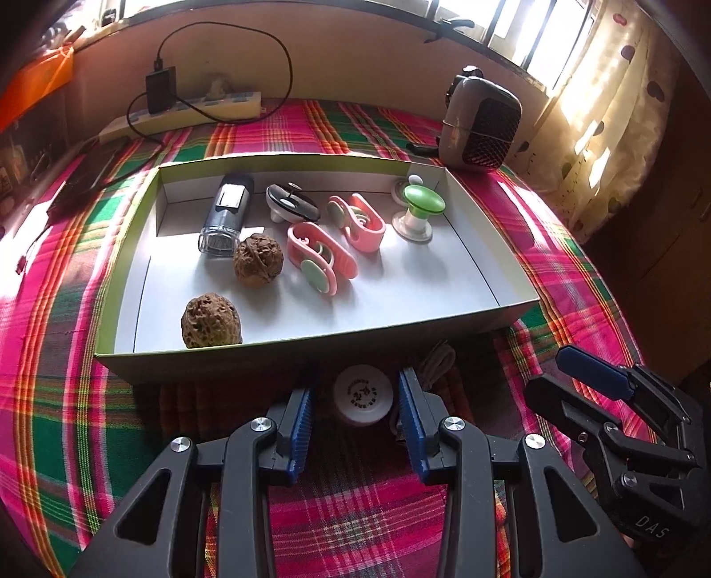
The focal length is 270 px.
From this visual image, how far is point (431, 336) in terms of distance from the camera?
135 mm

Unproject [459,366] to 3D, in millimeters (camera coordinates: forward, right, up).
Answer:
(150, 61, -38)

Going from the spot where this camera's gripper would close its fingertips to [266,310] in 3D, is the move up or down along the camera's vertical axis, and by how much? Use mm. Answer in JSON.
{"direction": "up", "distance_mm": 30}

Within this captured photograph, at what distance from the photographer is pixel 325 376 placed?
13.0 cm

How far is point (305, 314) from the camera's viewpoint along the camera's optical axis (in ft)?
0.479

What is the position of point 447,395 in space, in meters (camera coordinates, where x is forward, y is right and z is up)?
(0.138, 0.051, -0.051)

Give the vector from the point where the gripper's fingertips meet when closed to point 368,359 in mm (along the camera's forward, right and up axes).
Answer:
(7, 7, 5)

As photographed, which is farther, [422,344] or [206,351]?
[422,344]

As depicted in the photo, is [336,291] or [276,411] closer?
[276,411]

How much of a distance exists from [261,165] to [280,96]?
13.16 inches

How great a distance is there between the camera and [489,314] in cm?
13.5

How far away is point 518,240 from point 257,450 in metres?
0.296

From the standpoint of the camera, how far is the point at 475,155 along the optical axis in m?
0.286

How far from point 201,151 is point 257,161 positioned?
12.0cm

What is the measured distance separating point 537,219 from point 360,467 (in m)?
0.369

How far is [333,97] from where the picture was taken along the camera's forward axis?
40.0cm

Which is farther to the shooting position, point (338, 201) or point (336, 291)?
point (338, 201)

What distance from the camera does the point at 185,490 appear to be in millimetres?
48

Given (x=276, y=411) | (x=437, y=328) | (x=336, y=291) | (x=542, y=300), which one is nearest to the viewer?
(x=276, y=411)

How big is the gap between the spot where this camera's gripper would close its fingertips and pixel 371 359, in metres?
0.012

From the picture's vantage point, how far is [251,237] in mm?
140

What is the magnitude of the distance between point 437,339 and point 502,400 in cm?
6.0

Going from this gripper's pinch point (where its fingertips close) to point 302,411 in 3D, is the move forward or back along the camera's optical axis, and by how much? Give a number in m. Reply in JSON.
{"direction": "back", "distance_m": 0.042}

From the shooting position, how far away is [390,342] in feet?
0.408

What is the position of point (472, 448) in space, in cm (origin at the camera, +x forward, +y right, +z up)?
(6.6, 3.4, -4.2)

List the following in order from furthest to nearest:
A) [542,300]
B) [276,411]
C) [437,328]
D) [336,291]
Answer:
[542,300]
[336,291]
[437,328]
[276,411]

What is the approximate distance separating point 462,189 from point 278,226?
0.495ft
